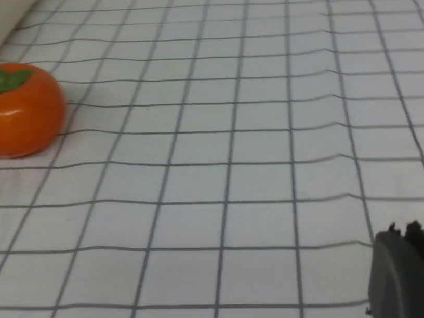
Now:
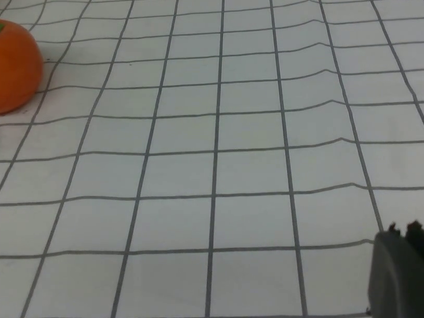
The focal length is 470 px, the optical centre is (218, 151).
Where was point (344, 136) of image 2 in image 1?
[352, 195]
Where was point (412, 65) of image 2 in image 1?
[421, 120]
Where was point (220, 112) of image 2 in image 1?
[231, 162]
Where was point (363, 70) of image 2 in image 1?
[374, 125]
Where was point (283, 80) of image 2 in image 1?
[294, 130]
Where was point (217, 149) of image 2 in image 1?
[228, 200]
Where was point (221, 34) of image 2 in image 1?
[237, 80]
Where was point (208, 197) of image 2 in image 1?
[217, 253]
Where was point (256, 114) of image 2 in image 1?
[267, 167]
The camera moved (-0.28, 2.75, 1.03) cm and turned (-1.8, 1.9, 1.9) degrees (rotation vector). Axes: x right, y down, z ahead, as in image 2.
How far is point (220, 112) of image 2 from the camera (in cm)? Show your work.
In image 1: (231, 162)
Lens distortion: small
Without the rotation = (231, 162) rotated by (1.8, -1.9, -1.9) degrees = (216, 147)
Shift in y = 147 − 112 = 35 px
Pixels from centre = 147 − 151 = -4 px
Depth = (focal length × move down − pixels from centre × move ahead) ÷ shift = (470 × 2.75 − (-4) × 1.03) ÷ 35 = (1292.5 − (-4.12)) ÷ 35 = 1296.62 ÷ 35 = 37.0 cm
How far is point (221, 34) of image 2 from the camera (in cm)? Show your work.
In image 1: (237, 80)
Lens distortion: small
Without the rotation = (237, 80) rotated by (1.8, -1.9, -1.9) degrees = (219, 65)
Shift in y = 65 − 34 = 31 px
Pixels from centre = 65 − 151 = -86 px
Depth = (focal length × move down − pixels from centre × move ahead) ÷ shift = (470 × 2.75 − (-86) × 1.03) ÷ 31 = (1292.5 − (-88.58)) ÷ 31 = 1381.08 ÷ 31 = 44.6 cm
